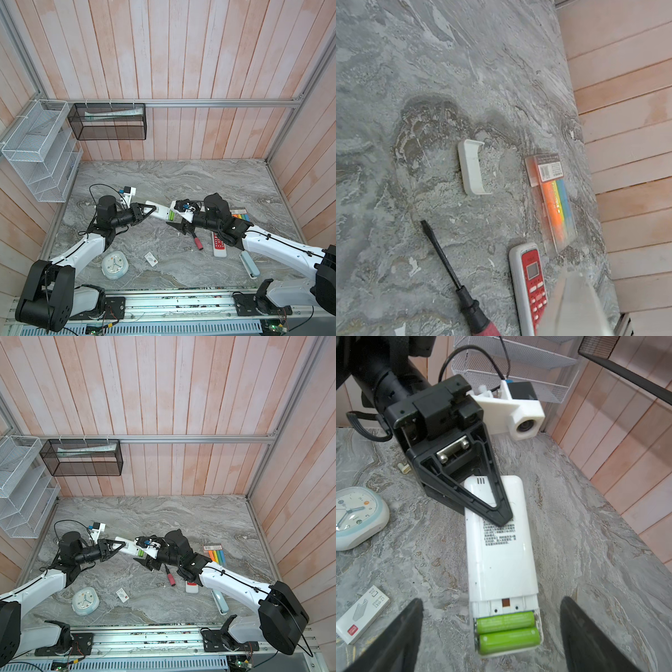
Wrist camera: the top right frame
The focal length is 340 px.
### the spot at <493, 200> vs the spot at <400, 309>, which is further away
The spot at <493, 200>.

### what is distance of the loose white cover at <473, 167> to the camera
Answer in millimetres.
377 millimeters.

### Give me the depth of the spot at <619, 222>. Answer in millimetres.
773 millimeters.

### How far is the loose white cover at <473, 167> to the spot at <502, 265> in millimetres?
109 millimeters.

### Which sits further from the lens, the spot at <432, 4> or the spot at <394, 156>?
The spot at <432, 4>.

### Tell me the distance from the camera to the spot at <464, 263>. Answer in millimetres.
345 millimeters.

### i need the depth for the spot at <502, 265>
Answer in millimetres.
394 millimeters.

